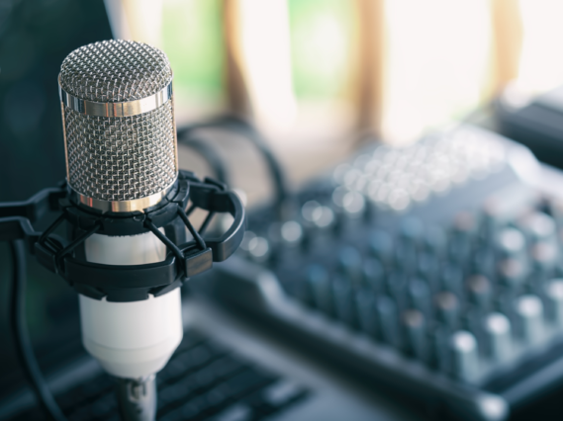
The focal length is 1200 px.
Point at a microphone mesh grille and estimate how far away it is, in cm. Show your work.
Location: (115, 71)
Opposite edges: (59, 74), (170, 68)
Apparent size = √((170 - 59)² + (74 - 68)²) = 111 px
Actual size ≈ 4.7 cm
Depth = focal length × actual size / apparent size = 1200 × 4.7 / 111 = 50.8 cm
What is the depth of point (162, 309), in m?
0.552
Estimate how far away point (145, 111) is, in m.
0.506
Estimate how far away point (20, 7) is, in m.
0.740
